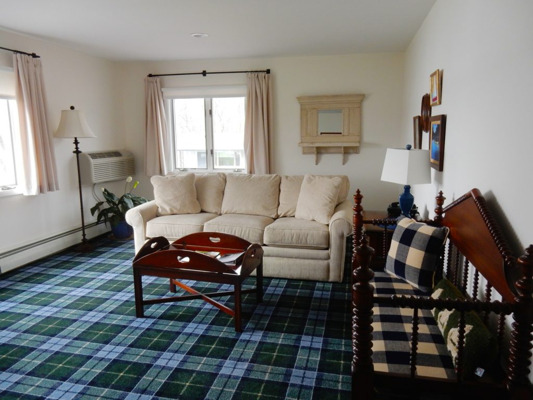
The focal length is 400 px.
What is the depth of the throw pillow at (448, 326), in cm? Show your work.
Edges: (444, 278), (482, 369)
Real span: about 38.1 cm
Span in pixels = sqrt((482 - 444)^2 + (369 - 278)^2) = 99 px
Depth = focal length * real span / span in pixels = 400 * 38.1 / 99 = 153.9 cm
